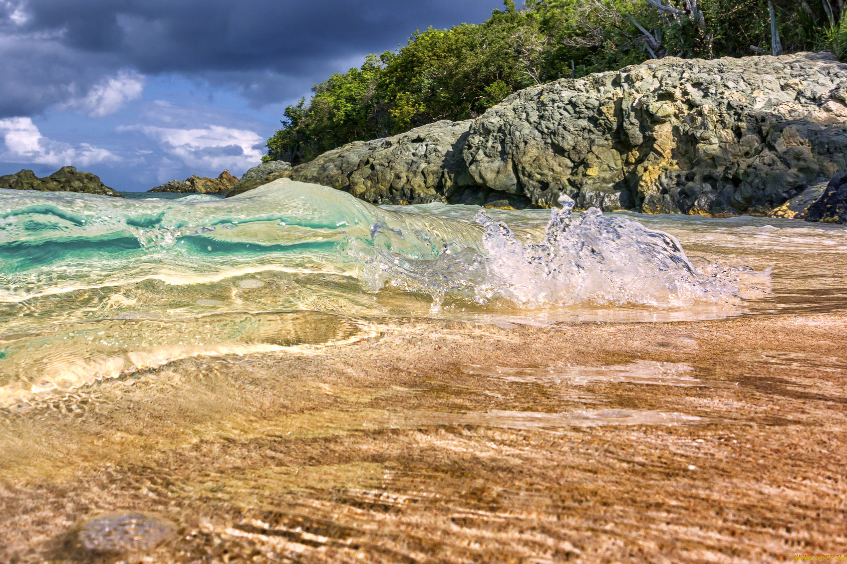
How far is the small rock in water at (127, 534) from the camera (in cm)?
81.7
